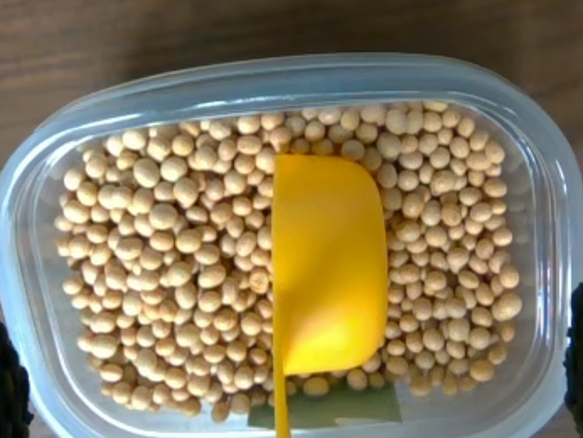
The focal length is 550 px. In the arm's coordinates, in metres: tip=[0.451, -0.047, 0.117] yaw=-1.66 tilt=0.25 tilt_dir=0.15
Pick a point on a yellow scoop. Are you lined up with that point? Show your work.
Yellow scoop: at (327, 261)
Spot straight below the gripper: (288, 258)
Offset right in the picture ~ 0.011 m
Offset up in the picture ~ -0.001 m
Picture right, in the arm's axes = (cos(yaw), sin(yaw)) = (cos(-1.66), sin(-1.66)) = (-0.089, -0.996)
Picture up, in the arm's axes = (-sin(yaw), cos(yaw)) = (0.996, -0.089)
Move = offset right * picture right + offset up * picture up = 0.011 * (-0.089, -0.996) + (-0.001) * (0.996, -0.089) = (-0.002, -0.011) m
Goal = tip + move = (0.451, -0.047) + (-0.002, -0.011) = (0.449, -0.058) m
Distance to move = sqrt((-0.002)**2 + (-0.011)**2) = 0.011 m
Lined up (within 0.02 m)? 0.011 < 0.02, so yes
